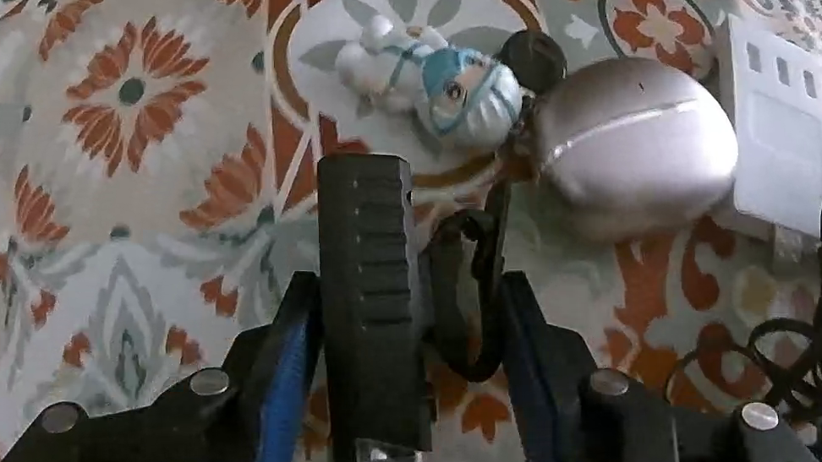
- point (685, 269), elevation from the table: 0.0 centimetres
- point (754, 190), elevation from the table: 1.7 centimetres
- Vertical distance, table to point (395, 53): 1.7 centimetres
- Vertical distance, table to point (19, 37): 0.0 centimetres
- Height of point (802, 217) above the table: 1.7 centimetres
